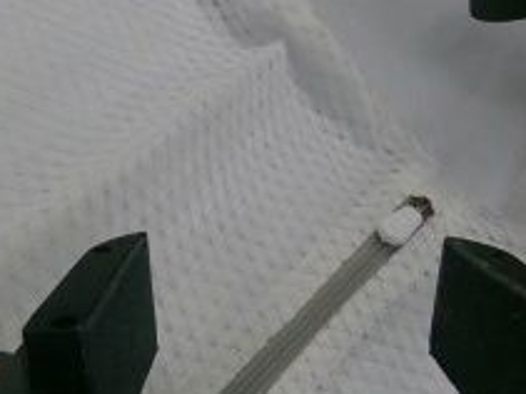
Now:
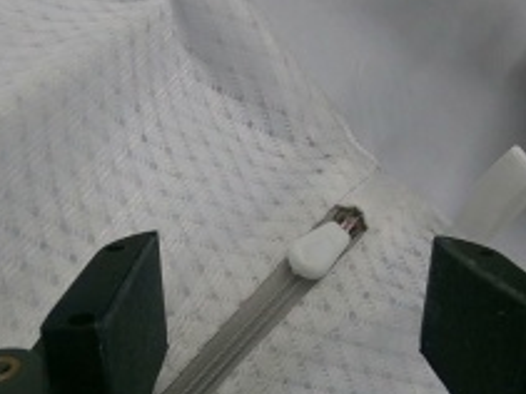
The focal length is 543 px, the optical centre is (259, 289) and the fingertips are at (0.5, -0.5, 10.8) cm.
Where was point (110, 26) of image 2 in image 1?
[241, 65]
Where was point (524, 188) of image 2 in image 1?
out of view
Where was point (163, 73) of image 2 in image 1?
[279, 99]
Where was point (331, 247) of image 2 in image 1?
[409, 223]
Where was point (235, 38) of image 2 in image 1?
[332, 72]
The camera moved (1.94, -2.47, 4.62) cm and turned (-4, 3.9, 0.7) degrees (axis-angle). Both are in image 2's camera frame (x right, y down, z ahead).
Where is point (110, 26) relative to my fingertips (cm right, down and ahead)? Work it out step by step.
Same point in image 1: (241, 65)
Lens distortion: small
Corrected for the turn = (241, 65) rotated by (4, -3.9, -0.7) degrees = (200, 18)
Disparity in x = 200 − 110 = 90 px
Pixels from centre = 200 − 259 = -59 px
Depth = (focal length × move right − pixels from centre × move ahead) / disparity = (543 × 1.94 − (-59) × 4.62) / 90 = (1053.42 − (-272.58)) / 90 = 1326 / 90 = 14.7 cm
Right of the camera = (x − centre x) × depth / focal length = (110 − 259) × 14.7 / 543 = -4.0 cm
Down from the camera = (y − centre y) × depth / focal length = (26 − 289) × 14.7 / 543 = -7.1 cm
From the fingertips = (right, down, depth) − fingertips = (-4.0, -7.1, 14.7) − (0.5, -0.5, 10.8) = (-4.5, -6.6, 3.9) cm
Between the fingers? no
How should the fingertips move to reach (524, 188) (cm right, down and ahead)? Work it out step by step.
Same point in image 1: out of view, so can't triangulate
Depth by eye ≈ 12.9 cm
Right of the camera = (x − centre x) × depth / focal length = (524 − 259) × 12.9 / 543 = 6.3 cm
Down from the camera = (y − centre y) × depth / focal length = (188 − 289) × 12.9 / 543 = -2.4 cm
From the fingertips = (right, down, depth) − fingertips = (6.3, -2.4, 12.9) − (0.5, -0.5, 10.8) = (5.8, -1.9, 2.1) cm
Between the fingers? no
